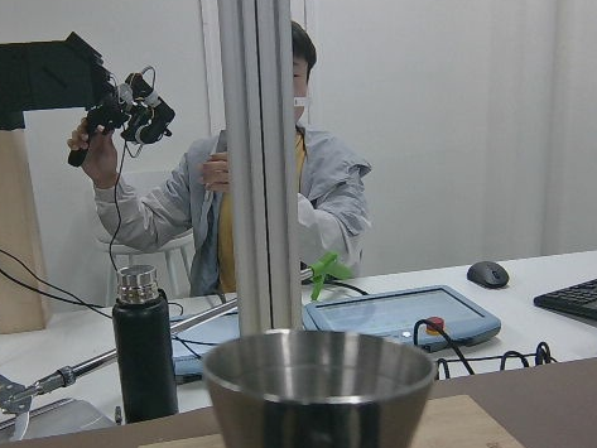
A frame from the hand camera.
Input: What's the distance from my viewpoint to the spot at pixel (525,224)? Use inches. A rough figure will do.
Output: The depth is 99 in.
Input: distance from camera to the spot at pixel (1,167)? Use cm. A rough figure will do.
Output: The spot at pixel (1,167) sits about 107 cm away.
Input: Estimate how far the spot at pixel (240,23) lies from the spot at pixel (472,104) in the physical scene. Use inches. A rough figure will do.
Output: Around 93 in.
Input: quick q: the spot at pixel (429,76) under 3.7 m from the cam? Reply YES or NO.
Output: YES
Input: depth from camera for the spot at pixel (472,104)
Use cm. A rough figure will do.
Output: I'd estimate 269 cm.
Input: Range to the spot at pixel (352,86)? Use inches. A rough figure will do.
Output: That's 100 in.
